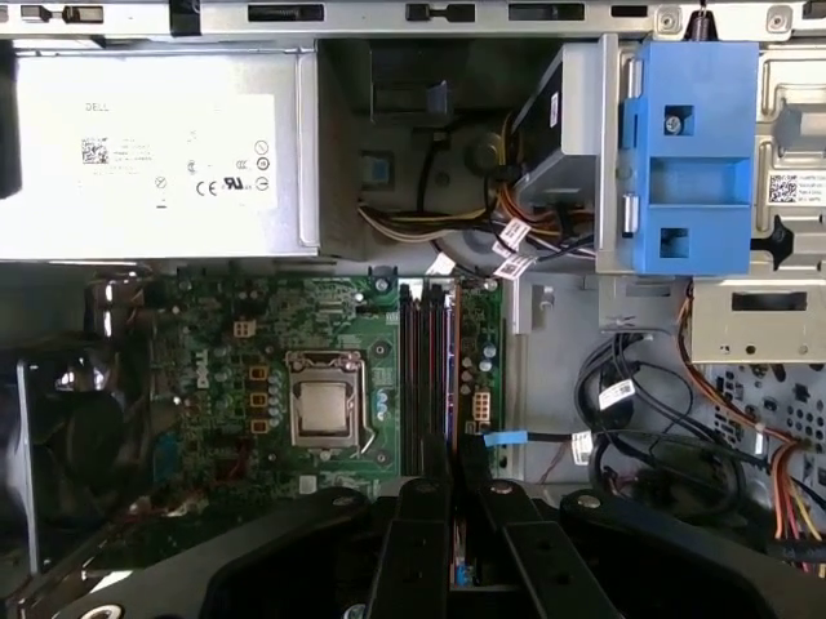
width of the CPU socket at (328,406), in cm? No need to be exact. 5
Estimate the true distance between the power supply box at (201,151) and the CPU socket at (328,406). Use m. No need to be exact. 0.20
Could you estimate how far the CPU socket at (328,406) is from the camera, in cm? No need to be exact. 34
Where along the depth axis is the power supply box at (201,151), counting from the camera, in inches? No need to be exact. 8
